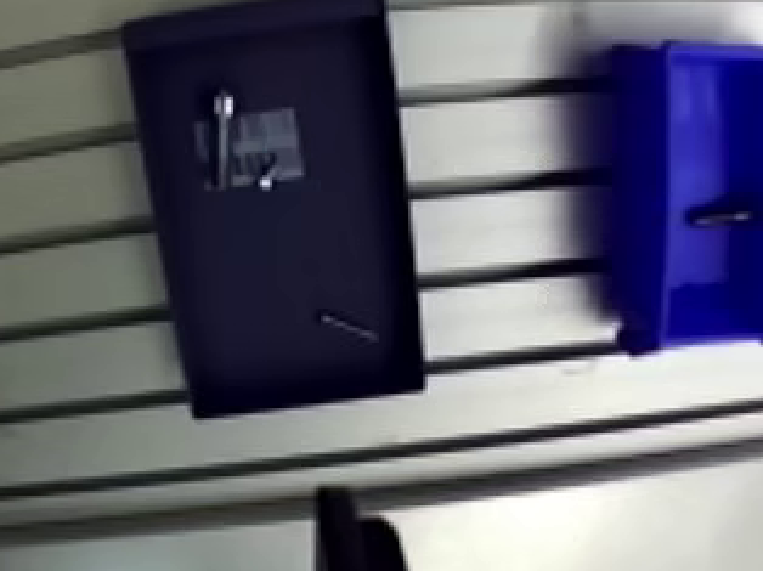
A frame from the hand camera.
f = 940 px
Operator: Looking at this photo, what's the depth of the blue bin? (in inches) Leave out the unit.
Robot: 17.5
Operator: In the actual world, the dark tray at x=287, y=258 is how far from the blue bin at x=730, y=110? (in inches) Leave out the unit.
Robot: 10.3
Operator: From this photo, how wide is the dark tray at x=287, y=258? (in inches) Leave out the unit.
Robot: 5.0
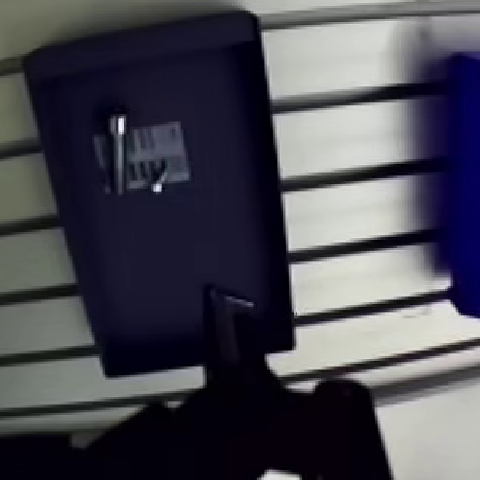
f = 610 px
Operator: Looking at this photo, what's the depth of the dark tray at x=185, y=239? (in inches) Leave out the unit.
Robot: 14.8
